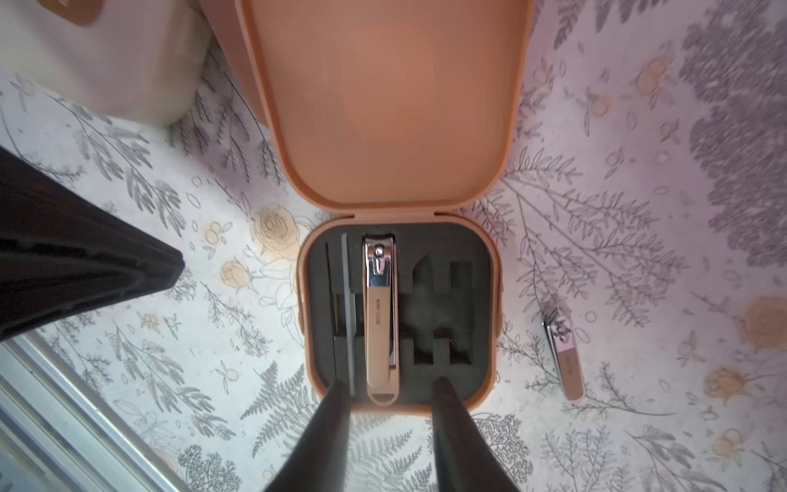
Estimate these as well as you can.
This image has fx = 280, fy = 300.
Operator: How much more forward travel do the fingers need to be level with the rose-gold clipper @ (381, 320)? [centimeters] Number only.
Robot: 6
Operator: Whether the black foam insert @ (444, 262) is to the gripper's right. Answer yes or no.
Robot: Yes.
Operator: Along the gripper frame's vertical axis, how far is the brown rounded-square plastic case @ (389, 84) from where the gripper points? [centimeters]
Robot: up 9
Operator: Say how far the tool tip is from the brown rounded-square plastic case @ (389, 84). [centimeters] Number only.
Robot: 12
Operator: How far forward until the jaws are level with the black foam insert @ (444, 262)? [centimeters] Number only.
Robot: 7
